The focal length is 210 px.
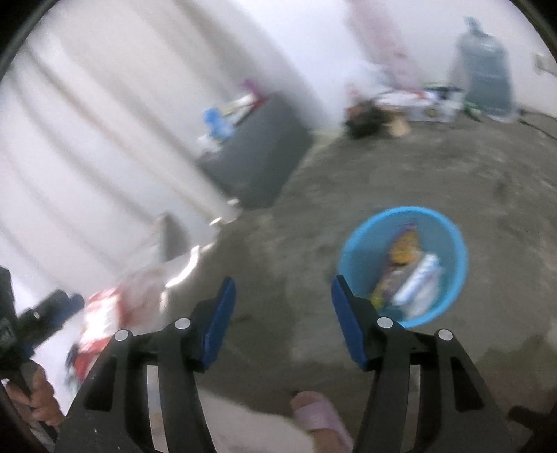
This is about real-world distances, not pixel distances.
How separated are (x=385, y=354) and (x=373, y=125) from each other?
1041 mm

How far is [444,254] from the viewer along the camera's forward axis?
314mm

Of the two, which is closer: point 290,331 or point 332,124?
point 290,331

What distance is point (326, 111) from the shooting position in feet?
3.318

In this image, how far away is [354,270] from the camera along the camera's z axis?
392 millimetres

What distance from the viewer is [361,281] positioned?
402mm

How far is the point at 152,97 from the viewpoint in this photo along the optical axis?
856 mm

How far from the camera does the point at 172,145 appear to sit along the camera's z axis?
101.2 cm

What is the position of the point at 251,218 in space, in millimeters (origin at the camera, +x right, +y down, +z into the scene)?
(-152, -64, 1089)

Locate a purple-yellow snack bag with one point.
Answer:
[400, 251]

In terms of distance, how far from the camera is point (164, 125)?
952 millimetres

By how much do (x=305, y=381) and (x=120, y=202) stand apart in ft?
3.985

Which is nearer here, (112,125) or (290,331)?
(290,331)

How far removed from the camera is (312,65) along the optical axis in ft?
2.840

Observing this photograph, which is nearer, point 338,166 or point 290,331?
point 290,331

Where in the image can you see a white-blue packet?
(420, 279)

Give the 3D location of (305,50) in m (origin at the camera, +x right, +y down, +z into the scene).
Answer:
(0.126, -0.931, 0.809)

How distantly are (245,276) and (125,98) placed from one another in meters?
1.146

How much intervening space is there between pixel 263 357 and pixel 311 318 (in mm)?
199
